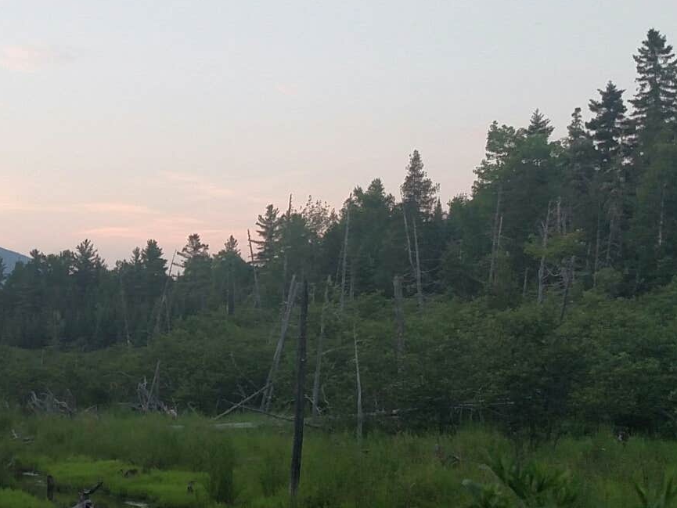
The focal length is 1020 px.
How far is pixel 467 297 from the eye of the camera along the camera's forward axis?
2079 inches

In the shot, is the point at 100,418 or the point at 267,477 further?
the point at 100,418

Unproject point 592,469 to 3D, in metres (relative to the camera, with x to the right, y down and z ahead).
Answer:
(3.28, 2.93, 14.81)

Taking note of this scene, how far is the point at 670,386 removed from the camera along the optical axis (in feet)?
69.1

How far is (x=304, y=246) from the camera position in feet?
198

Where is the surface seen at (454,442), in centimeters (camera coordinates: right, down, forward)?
(189, 329, 1848)

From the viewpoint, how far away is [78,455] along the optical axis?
1986 cm

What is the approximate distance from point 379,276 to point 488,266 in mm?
7417

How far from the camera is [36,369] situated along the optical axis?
37721mm

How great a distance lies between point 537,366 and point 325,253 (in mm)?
42618

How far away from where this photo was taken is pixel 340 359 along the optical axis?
26410 millimetres

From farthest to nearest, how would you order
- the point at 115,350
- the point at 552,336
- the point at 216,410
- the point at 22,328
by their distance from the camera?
the point at 22,328
the point at 115,350
the point at 216,410
the point at 552,336

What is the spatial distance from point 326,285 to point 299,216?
41.6 metres

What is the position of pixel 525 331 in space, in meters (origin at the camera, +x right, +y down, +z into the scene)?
(3.50, 1.58, 21.57)

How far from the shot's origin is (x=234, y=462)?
17.4m

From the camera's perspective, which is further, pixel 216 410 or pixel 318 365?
pixel 216 410

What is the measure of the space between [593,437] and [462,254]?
1350 inches

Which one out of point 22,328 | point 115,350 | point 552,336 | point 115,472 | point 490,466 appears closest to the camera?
point 490,466

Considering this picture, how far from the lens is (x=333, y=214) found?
74.5 meters

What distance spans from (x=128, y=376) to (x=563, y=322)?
67.8ft

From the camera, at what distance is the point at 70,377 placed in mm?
37361

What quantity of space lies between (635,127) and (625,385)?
41.8 metres

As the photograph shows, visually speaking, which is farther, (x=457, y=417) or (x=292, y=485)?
(x=457, y=417)
